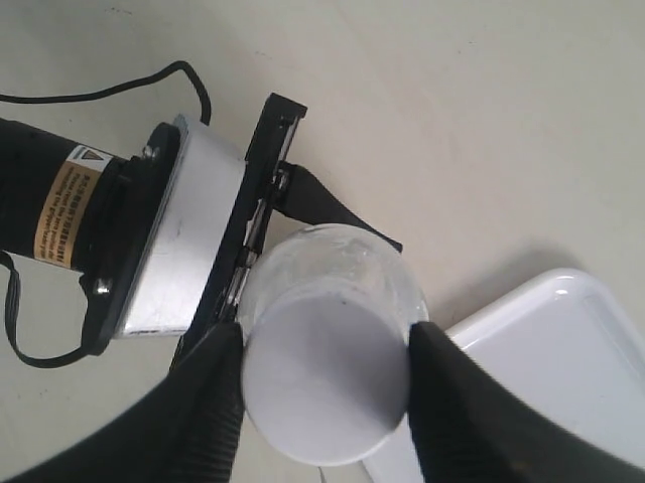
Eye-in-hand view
Prompt: How far away from the viewer does point (259, 148) sit in mm? Roughly is fine.
Response: 232

Prompt: How far away from the viewer does point (346, 436) sit in mm? Roughly is fine.
Response: 101

Prompt: How far away from the viewer does point (373, 388) sit in mm? Roughly is fine.
Response: 100

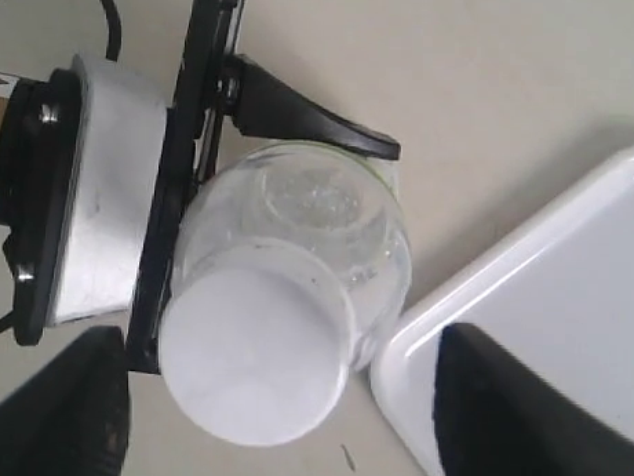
Prompt: How far away from the viewer does point (534, 362) sit in mm? Roughly is fine.
Response: 344

Prompt: How far away from the viewer does point (64, 177) sit in mm? Roughly is fine.
Response: 171

Prompt: How far away from the viewer does point (115, 224) sit in mm? Roughly is fine.
Response: 178

